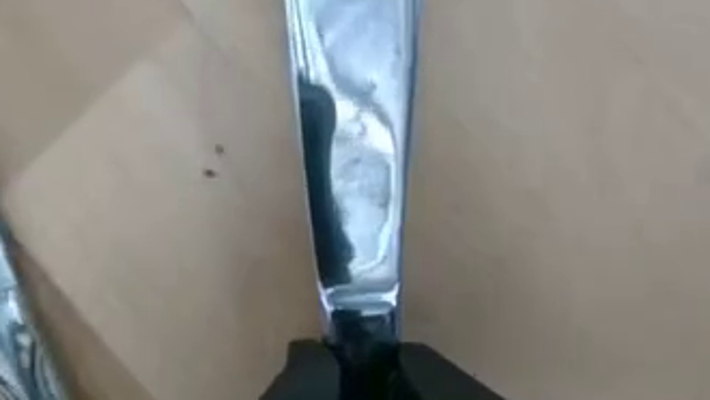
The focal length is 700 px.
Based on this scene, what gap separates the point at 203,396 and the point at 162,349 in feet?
0.04

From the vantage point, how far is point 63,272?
11.6 centimetres

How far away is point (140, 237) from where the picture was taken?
0.12 meters

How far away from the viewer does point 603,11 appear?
0.11 m

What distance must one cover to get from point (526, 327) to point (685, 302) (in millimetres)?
25

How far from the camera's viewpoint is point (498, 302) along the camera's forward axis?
11.4 centimetres

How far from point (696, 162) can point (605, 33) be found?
0.96 inches

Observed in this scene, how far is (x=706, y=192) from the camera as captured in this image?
0.371 feet

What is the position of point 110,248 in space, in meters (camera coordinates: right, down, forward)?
(-0.042, 0.008, 0.115)

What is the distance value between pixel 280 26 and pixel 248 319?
1.89 inches

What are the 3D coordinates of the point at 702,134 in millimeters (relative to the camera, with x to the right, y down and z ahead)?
(53, -10, 113)

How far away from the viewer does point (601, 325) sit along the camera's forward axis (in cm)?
11.4

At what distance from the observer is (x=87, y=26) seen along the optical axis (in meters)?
0.12

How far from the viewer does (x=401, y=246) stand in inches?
4.35

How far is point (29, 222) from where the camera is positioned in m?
0.12

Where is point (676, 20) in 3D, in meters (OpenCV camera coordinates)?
(0.049, -0.027, 0.113)

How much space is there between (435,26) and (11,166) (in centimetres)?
7.4
